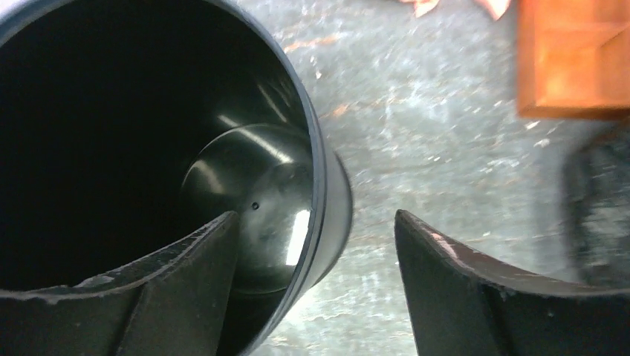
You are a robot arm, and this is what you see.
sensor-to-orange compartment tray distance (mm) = 378
